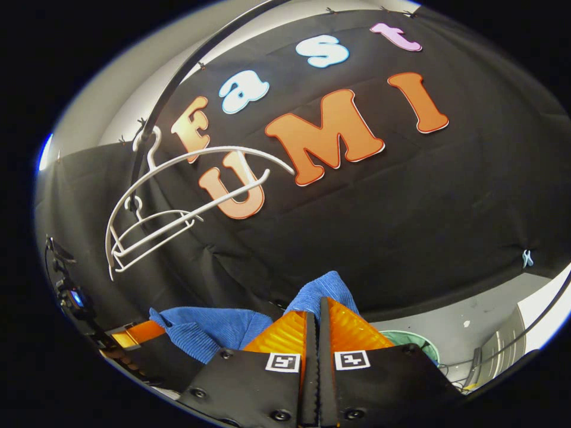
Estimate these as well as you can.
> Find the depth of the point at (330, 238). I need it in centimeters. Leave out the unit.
80.7
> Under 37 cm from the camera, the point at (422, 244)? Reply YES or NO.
NO.
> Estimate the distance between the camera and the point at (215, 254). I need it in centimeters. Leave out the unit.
97.6
